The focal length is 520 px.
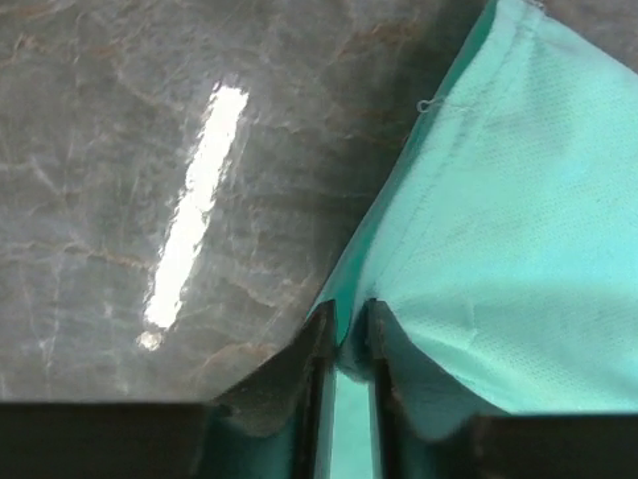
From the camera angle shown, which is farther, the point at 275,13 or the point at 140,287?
the point at 140,287

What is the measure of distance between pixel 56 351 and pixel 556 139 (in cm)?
19.1

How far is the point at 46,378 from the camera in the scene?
0.19m

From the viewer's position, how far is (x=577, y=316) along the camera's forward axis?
18.6 cm

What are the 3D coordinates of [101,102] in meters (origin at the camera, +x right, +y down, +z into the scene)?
(-0.070, -0.044, 0.171)

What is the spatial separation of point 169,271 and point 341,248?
6.1 centimetres

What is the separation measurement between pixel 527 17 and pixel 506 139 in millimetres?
38

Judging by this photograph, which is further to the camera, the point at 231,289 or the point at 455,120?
the point at 231,289

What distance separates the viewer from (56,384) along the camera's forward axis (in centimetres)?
19.5

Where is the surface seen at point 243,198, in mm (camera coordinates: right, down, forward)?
(-25, -14, 179)

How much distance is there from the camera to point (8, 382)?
0.20 m

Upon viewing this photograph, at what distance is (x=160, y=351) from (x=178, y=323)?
13 mm

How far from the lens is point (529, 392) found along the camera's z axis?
18.9 centimetres

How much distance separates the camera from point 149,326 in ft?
0.62

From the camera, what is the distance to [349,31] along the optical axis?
6.57 inches

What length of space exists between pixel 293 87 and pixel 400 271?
2.82 inches

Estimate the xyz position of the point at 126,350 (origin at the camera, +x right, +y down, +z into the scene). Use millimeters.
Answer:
(-70, 40, 192)

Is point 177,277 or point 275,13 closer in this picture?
point 275,13

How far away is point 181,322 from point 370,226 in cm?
7.7

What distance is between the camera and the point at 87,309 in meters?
0.19

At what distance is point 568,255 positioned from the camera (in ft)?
0.60
